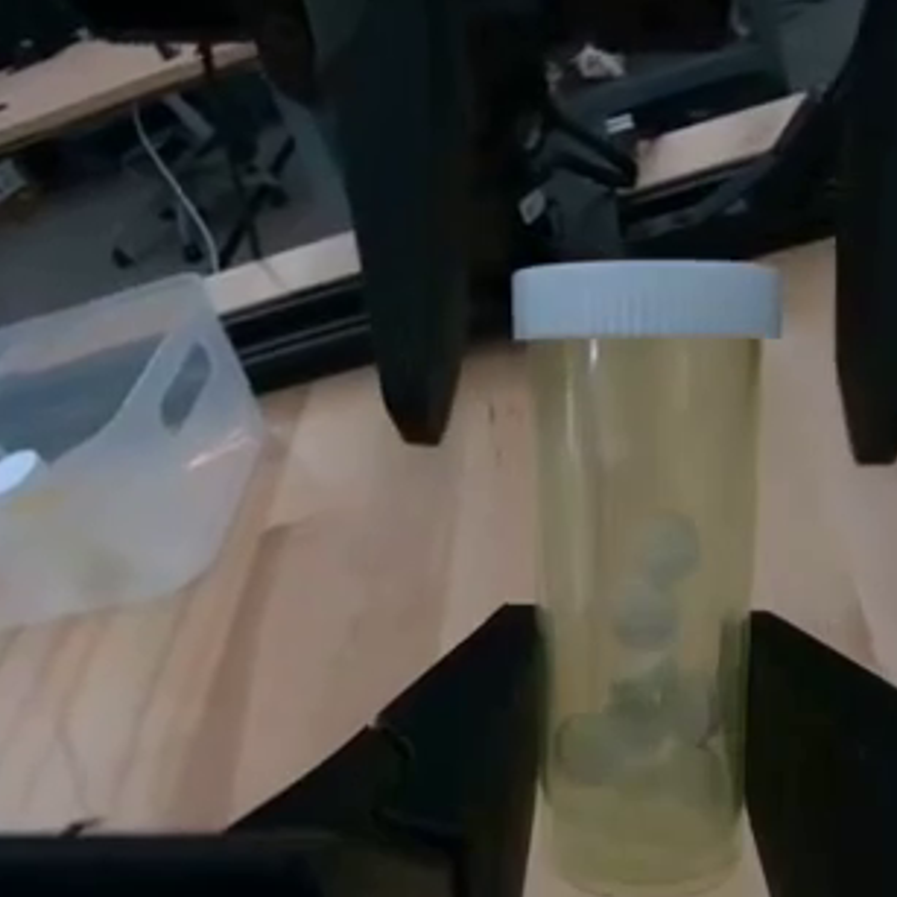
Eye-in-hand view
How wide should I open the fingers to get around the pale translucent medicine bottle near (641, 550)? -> 2cm
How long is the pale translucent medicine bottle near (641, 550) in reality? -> 6cm
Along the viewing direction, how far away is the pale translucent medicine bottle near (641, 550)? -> 9cm
